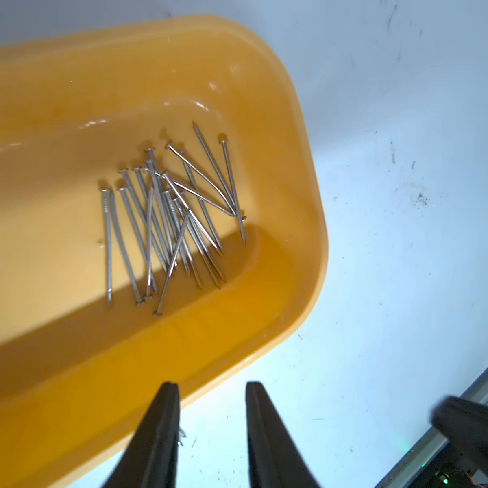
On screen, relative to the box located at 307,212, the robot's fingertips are lower.
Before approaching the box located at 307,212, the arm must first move 5.6 cm to the right and 2.6 cm up.
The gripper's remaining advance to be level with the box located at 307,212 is 9.3 cm.
